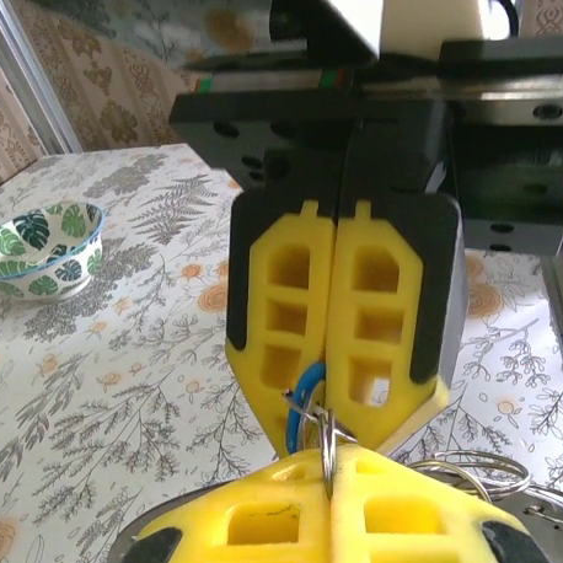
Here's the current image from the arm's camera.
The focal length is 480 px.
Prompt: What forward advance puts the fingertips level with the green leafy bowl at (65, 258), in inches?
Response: 11.6 inches

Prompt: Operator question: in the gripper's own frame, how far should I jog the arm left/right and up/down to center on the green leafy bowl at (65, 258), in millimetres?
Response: 214 millimetres to the left / 71 millimetres down

